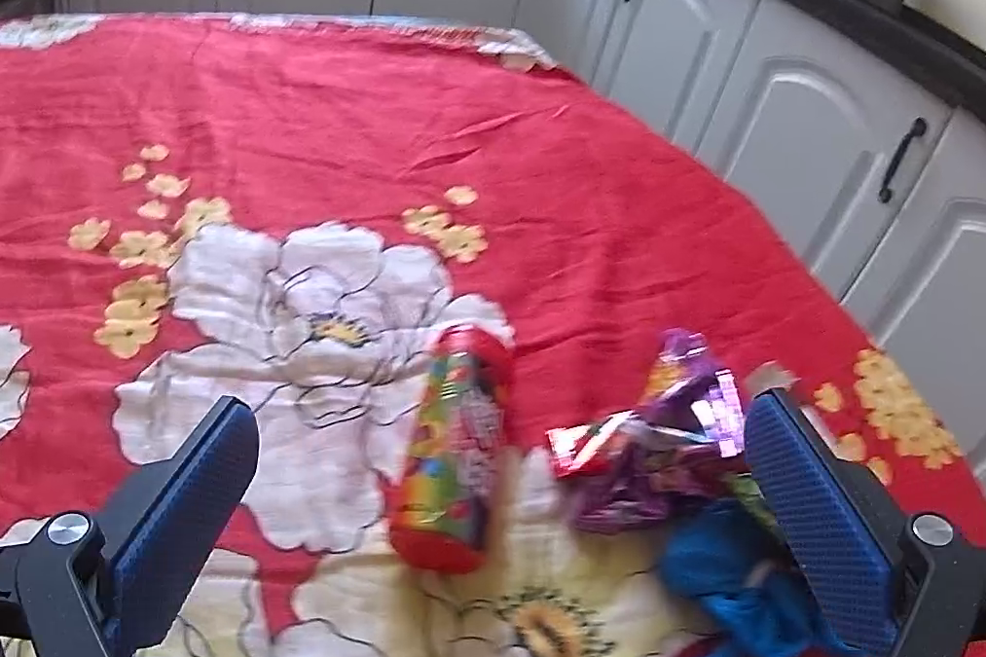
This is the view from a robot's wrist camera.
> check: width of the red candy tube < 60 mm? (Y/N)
Y.
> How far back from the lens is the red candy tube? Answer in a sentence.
It's about 171 mm away.
